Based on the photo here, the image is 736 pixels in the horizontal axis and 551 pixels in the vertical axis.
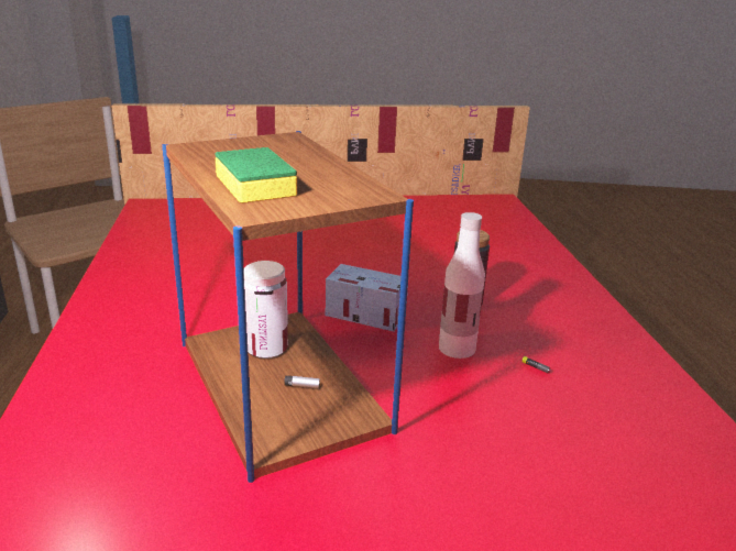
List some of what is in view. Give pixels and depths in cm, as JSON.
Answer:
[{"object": "jar", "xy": [266, 308], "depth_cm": 94.8}, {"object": "battery", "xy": [301, 382], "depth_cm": 92.5}, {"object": "bottle", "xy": [463, 293], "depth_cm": 98.8}, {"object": "sponge", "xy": [255, 174], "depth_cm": 69.7}]

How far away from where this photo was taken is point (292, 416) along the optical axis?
87.5 cm

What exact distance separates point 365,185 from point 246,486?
1.266 ft

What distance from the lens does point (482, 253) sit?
1124mm

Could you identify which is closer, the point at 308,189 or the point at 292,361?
the point at 308,189

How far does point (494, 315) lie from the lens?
1.167 m

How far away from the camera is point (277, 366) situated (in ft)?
3.199

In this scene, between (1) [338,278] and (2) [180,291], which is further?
(1) [338,278]

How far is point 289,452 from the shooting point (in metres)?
0.814

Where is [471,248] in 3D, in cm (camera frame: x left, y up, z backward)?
(-15.4, 4.1, -96.9)

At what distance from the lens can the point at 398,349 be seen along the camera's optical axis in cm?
81.2

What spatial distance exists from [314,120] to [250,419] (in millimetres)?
1008

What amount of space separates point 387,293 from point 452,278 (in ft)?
0.435

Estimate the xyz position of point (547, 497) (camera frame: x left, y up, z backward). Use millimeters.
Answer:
(-213, -264, -785)

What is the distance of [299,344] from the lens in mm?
1030

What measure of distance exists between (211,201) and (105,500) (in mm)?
367

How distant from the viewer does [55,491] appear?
2.503 feet

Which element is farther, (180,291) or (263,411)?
(180,291)
